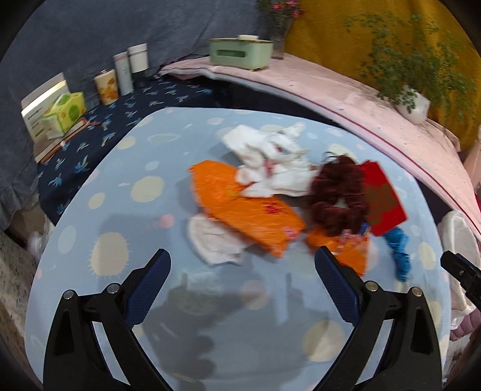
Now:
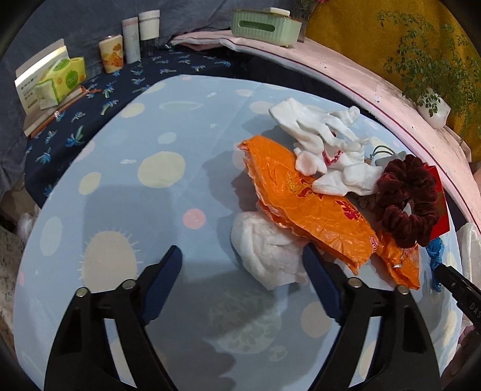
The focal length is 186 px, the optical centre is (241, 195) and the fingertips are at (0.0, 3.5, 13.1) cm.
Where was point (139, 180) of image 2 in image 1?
[131, 197]
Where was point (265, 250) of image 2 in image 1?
[205, 238]
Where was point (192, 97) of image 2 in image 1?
[172, 129]
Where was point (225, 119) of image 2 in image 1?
[195, 147]
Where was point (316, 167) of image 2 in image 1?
[250, 178]
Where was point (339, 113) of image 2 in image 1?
[284, 131]
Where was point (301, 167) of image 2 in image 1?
[240, 180]
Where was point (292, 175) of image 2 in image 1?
[232, 186]
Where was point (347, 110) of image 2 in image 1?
[293, 126]
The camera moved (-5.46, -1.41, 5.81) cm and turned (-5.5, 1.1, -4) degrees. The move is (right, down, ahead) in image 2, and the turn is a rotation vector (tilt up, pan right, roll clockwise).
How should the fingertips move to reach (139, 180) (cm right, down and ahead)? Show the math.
Same point in image 1: (131, 197)
Lens distortion: too large to triangulate
Estimated depth ≈ 16.4 cm
Right of the camera ≈ -10.2 cm
Down from the camera ≈ -1.5 cm
Offset = (right, down, depth) - fingertips = (-10.2, -1.5, 16.4) - (0.0, 3.5, 13.1) = (-10.2, -5.0, 3.3) cm
Would closing now pinch that exact spot? no
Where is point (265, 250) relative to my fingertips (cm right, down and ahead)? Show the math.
Same point in image 1: (205, 238)
Lens distortion: small
Without the rotation = (205, 238) rotated by (5.5, -1.1, 4) degrees = (200, 217)
Parallax in x = 200 - 265 = -65 px
Pixels from centre = 200 - 241 = -41 px
Depth = (focal length × move right - pixels from centre × move ahead) / parallax = (186 × (-5.46) - (-41) × 5.81) / (-65) = (-1015.56 - (-238.21)) / (-65) = -777.35 / (-65) = 12.0 cm
Right of the camera ≈ 1.6 cm
Down from the camera ≈ 3.7 cm
Offset = (right, down, depth) - fingertips = (1.6, 3.7, 12.0) - (0.0, 3.5, 13.1) = (1.6, 0.2, -1.1) cm
Would closing now pinch that exact spot? yes
